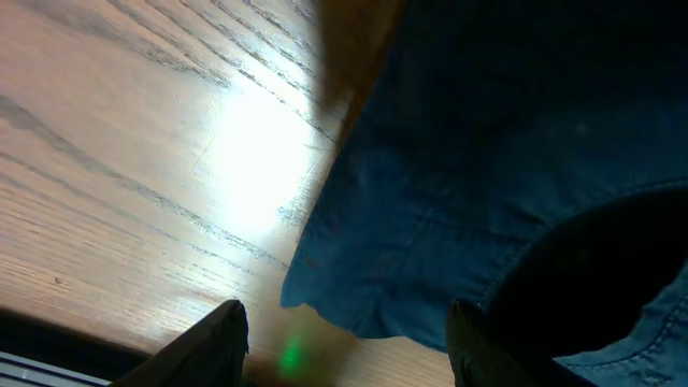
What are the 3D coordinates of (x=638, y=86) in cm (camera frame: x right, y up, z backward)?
(9.8, 3.6, -11.6)

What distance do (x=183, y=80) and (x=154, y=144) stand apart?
32 millimetres

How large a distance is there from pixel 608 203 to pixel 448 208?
0.062 metres

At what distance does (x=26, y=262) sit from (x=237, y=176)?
0.441 feet

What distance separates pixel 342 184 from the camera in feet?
0.475

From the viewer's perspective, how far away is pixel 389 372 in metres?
0.236

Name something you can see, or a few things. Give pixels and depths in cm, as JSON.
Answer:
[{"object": "navy hem", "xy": [505, 215], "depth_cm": 14.7}]

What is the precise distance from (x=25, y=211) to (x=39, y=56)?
82 mm

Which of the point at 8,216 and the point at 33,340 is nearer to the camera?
the point at 8,216

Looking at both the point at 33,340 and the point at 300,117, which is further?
the point at 33,340

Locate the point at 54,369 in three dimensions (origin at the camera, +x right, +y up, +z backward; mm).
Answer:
(-179, -107, -212)

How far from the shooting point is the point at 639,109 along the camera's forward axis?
120mm

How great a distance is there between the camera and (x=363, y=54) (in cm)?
11.9

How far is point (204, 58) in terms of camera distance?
0.121 m

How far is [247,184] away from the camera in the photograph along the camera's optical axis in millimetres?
151

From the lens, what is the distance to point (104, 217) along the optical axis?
16.3 cm

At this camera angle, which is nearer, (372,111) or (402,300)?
(372,111)

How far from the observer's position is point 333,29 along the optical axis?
0.115m
